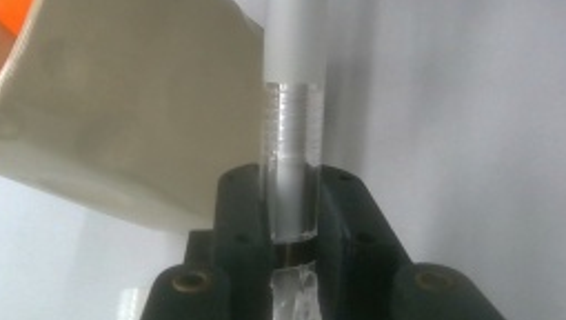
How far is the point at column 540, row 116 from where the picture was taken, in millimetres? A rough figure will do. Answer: 143
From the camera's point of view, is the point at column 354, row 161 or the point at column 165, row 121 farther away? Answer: point at column 354, row 161
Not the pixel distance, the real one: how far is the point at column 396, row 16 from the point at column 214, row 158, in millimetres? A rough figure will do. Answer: 92
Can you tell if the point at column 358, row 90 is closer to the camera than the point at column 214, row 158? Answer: no
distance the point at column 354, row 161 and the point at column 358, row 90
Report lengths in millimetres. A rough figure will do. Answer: 29
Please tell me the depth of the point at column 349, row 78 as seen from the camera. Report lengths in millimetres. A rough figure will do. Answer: 192
